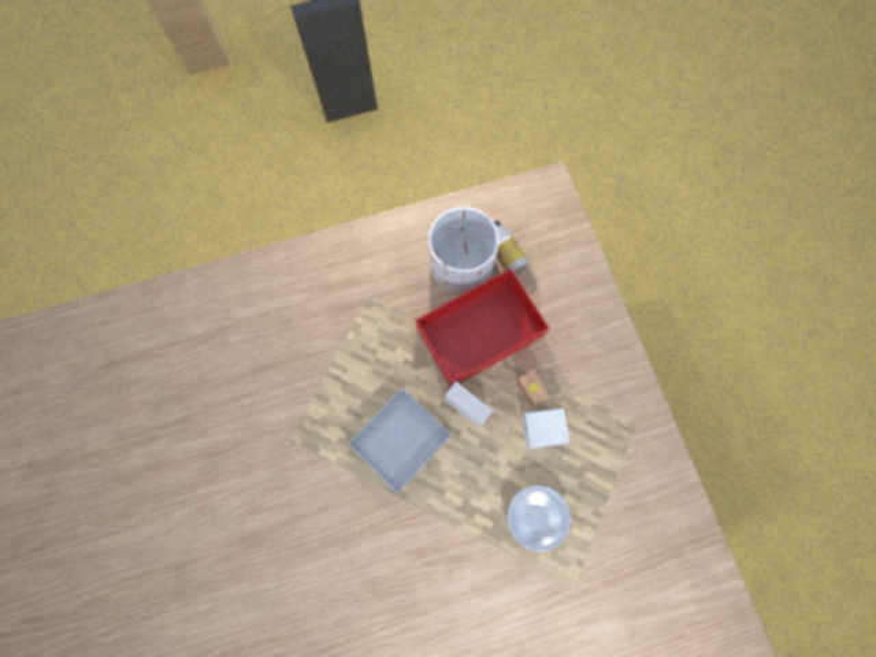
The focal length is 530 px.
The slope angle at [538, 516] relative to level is 0°.
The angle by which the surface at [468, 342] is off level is 0°.
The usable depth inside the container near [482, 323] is 3 inches.
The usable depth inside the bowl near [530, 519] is 1 inch.
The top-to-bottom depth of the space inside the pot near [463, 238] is 5 inches.
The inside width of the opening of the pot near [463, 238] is 5 inches.
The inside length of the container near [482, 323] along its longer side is 9 inches.
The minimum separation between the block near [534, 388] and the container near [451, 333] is 2 inches.
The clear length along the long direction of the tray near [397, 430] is 6 inches.
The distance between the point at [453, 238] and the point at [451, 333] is 9 inches.
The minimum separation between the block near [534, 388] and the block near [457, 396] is 3 inches.
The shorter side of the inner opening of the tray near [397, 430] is 5 inches.
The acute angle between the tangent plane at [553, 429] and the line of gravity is 90°.
